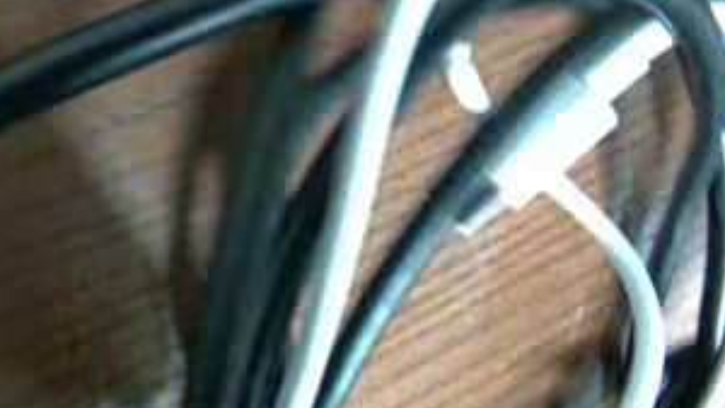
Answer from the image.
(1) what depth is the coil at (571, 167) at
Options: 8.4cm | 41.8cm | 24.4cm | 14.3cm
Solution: 14.3cm
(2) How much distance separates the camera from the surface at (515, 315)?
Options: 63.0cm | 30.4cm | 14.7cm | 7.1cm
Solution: 14.7cm
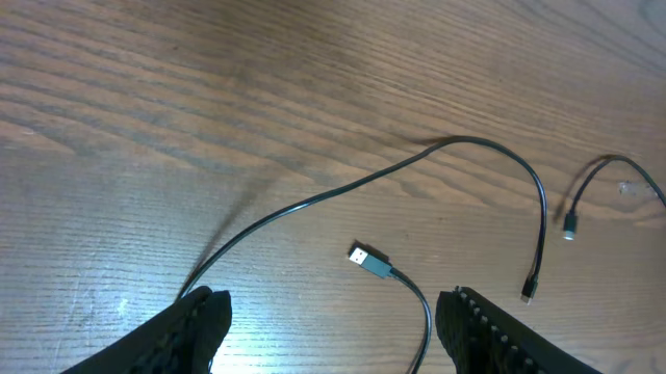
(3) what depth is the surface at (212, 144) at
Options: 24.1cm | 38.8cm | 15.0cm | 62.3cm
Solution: 24.1cm
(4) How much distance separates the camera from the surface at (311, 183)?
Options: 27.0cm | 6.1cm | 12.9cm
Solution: 27.0cm
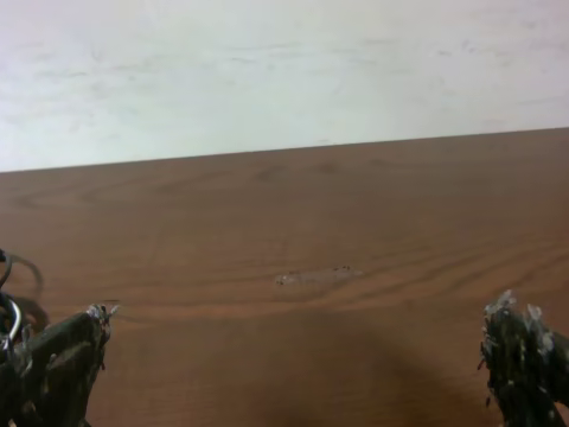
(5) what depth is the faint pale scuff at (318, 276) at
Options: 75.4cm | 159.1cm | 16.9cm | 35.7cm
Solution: 35.7cm
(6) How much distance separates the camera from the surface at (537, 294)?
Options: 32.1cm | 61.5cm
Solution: 32.1cm
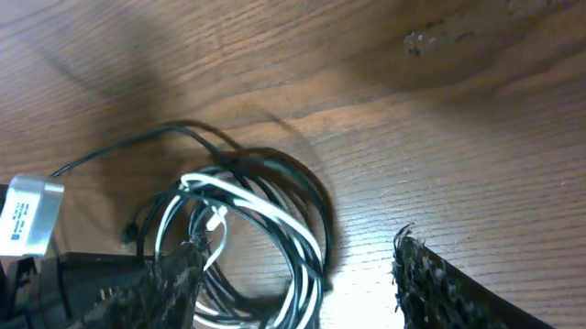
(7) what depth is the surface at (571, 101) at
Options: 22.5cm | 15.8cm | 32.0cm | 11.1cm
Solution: 15.8cm
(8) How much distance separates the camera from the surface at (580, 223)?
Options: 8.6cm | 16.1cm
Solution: 16.1cm
